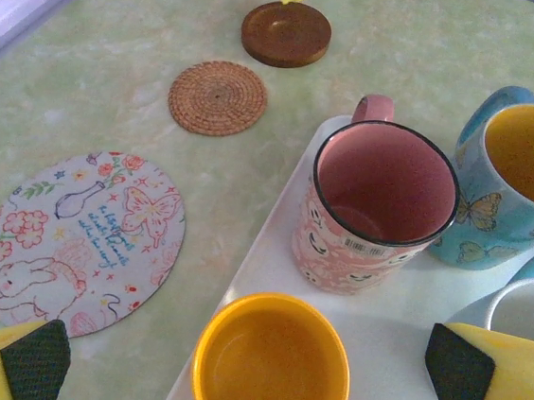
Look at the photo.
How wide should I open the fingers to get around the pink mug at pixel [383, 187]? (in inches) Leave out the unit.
3.2
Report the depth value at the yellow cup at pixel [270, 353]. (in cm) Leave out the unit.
27.6
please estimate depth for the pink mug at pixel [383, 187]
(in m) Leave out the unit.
0.281
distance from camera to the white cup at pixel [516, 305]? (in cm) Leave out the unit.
22.2
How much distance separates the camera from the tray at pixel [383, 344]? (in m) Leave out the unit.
0.287
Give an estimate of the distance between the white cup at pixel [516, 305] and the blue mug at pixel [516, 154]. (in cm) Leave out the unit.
11.5
